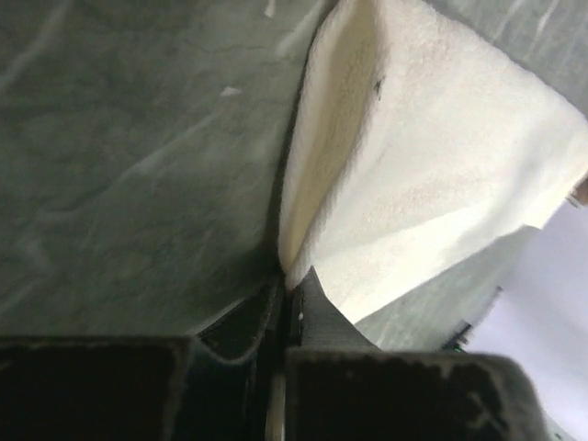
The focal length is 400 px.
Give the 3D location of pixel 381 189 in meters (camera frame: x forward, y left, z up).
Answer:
(0.166, -0.037, 0.013)

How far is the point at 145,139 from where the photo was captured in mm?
85

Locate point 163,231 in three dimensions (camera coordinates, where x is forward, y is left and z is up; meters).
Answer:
(0.101, 0.033, -0.003)

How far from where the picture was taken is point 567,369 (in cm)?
80.6

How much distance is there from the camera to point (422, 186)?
19.4cm

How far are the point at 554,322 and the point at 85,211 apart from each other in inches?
37.96

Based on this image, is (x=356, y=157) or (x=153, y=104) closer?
(x=153, y=104)

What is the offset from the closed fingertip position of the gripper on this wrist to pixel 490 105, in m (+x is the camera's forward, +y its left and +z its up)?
(0.047, -0.099, 0.077)

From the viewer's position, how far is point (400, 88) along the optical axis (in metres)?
0.125

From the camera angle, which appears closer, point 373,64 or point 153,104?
point 153,104

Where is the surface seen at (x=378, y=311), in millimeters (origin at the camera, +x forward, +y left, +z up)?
(276, -60, -64)

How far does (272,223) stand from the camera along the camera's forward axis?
0.133m

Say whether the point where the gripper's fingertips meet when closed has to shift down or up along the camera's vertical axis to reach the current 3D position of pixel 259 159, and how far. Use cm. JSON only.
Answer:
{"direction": "up", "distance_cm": 3.5}

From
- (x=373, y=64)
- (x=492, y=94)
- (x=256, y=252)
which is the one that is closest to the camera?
(x=373, y=64)

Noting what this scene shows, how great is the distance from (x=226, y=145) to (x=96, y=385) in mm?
76

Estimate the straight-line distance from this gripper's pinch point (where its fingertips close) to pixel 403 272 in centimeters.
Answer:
12.2

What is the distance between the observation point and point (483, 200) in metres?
0.281

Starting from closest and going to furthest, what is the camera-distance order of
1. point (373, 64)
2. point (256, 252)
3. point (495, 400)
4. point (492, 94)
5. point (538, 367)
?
point (495, 400) < point (373, 64) < point (256, 252) < point (492, 94) < point (538, 367)

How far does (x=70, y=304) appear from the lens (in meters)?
0.093

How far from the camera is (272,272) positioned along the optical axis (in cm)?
14.8

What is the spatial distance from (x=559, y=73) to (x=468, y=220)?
0.131 m

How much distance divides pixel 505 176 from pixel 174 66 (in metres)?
0.275

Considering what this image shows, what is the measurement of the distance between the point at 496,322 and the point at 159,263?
0.962 meters

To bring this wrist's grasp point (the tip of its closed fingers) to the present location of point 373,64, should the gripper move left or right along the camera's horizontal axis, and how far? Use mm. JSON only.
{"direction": "right", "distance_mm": 21}

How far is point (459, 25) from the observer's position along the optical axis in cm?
14.3

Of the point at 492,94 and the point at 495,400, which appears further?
the point at 492,94
